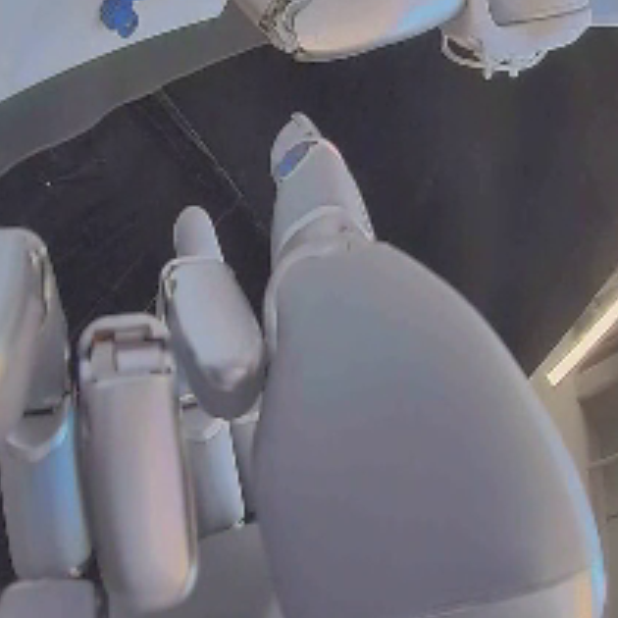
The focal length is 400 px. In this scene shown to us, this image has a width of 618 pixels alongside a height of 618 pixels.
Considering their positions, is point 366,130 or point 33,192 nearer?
point 33,192

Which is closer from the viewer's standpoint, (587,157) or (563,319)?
(587,157)

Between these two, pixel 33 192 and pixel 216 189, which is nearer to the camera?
pixel 33 192

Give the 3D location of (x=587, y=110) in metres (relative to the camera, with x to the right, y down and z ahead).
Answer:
(0.708, -0.396, 0.808)

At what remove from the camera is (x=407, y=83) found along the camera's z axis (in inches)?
33.17

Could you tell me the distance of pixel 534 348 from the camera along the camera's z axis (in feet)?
3.911

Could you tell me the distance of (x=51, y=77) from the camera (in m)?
0.217

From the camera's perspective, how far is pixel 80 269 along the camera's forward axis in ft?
2.313

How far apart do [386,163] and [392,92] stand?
5.68 inches

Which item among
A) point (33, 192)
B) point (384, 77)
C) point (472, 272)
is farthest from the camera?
point (472, 272)

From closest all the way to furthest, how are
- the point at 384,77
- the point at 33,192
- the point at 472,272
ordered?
1. the point at 33,192
2. the point at 384,77
3. the point at 472,272

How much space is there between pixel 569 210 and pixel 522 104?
0.292m

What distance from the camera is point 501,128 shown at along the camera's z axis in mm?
868

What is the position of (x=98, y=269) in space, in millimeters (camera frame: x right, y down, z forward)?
(-422, -60, 729)

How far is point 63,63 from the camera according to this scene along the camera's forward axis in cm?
21.6

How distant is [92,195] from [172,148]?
0.226 meters

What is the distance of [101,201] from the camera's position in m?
0.760

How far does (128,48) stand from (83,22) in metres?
0.068

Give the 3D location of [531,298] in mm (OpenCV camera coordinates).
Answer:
(679, -19, 1102)

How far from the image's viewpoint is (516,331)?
1150 millimetres

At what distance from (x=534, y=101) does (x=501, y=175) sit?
0.174m

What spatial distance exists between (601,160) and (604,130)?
2.65 inches

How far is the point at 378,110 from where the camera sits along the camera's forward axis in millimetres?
879
